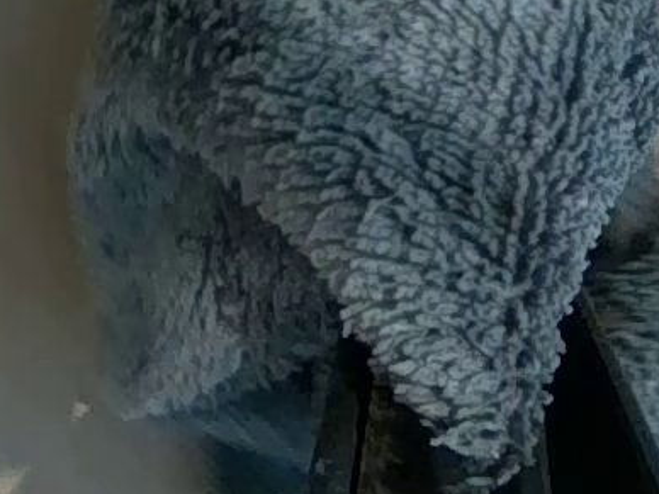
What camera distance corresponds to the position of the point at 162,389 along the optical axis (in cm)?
13.7

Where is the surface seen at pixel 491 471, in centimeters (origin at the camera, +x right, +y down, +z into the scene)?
(1.4, 1.9, 9.2)

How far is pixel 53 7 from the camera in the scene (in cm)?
15.4

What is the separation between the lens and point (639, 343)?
11.8 centimetres

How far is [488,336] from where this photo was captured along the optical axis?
9.5 cm

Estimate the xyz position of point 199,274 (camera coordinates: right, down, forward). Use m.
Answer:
(-0.014, 0.003, 0.124)

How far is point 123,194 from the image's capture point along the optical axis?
0.412ft

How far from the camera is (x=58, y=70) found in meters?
0.157

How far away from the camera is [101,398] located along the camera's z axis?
0.556 feet

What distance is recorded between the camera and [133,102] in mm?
117

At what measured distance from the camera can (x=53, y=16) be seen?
0.154 m

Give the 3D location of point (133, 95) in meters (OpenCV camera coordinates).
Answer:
(-0.020, -0.016, 0.117)
